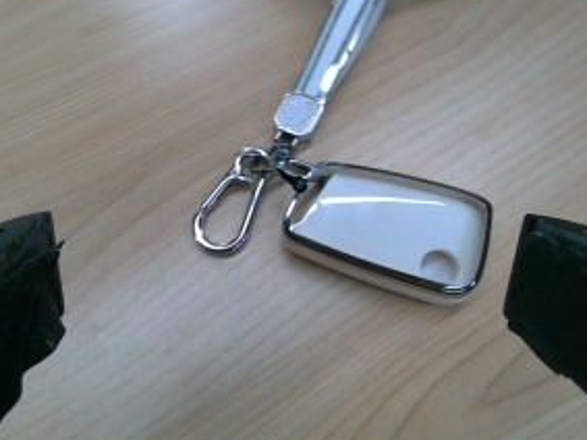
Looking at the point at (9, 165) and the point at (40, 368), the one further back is the point at (9, 165).
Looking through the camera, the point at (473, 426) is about 14.8 cm away.
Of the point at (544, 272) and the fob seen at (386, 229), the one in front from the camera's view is the point at (544, 272).
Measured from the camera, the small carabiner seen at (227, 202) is 17.6 cm away.
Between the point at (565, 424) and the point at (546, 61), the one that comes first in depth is the point at (565, 424).
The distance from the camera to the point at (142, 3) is 21.7 cm.
